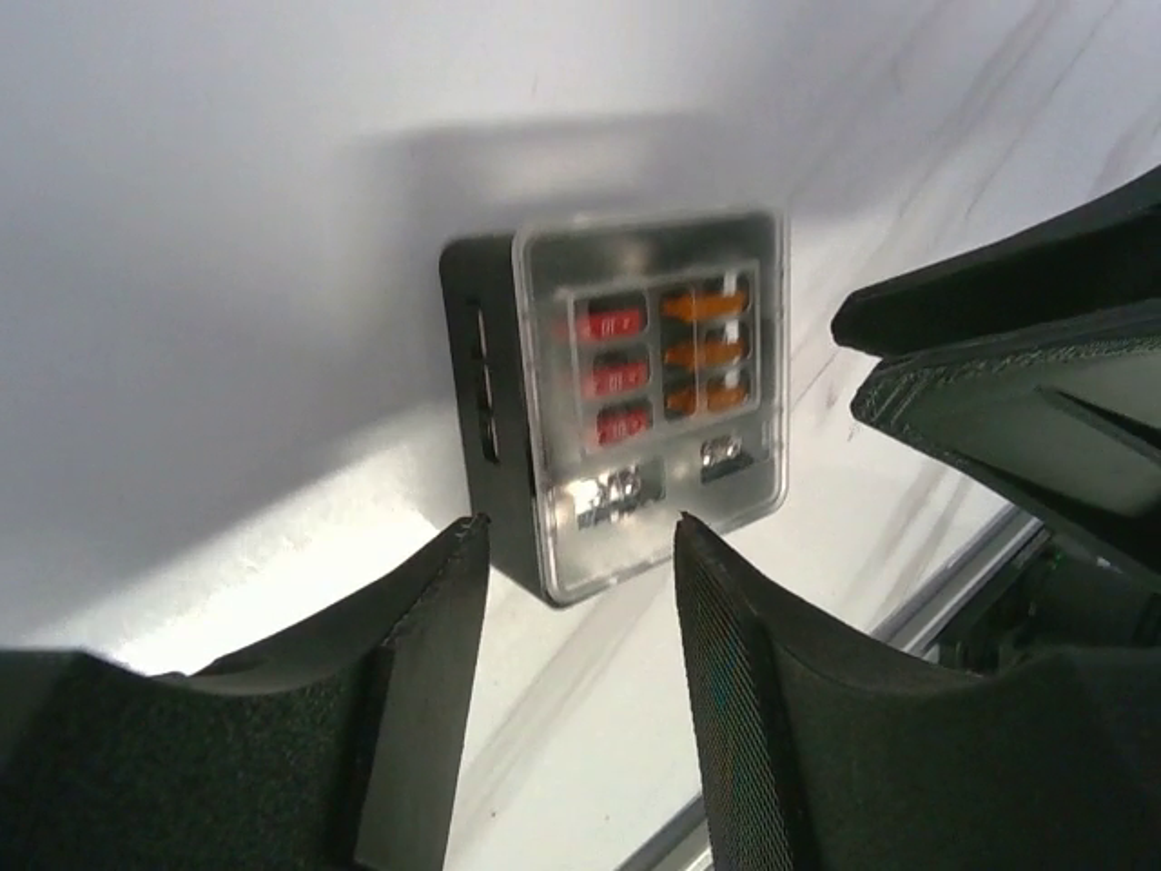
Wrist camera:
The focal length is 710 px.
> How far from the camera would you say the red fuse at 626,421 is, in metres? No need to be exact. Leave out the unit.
0.16
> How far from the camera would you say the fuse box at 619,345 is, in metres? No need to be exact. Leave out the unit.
0.15
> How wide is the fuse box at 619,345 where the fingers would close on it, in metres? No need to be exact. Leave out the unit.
0.08
